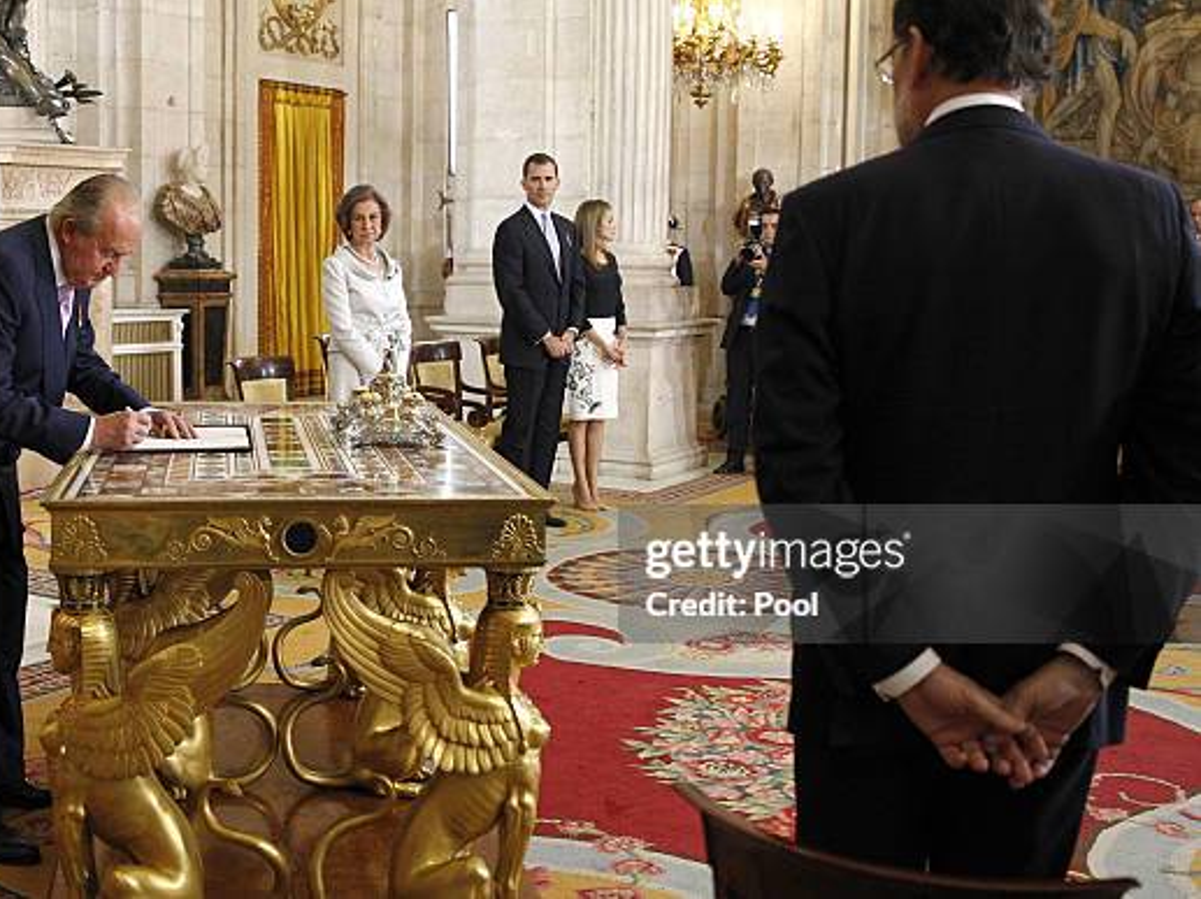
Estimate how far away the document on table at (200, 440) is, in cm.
402.3
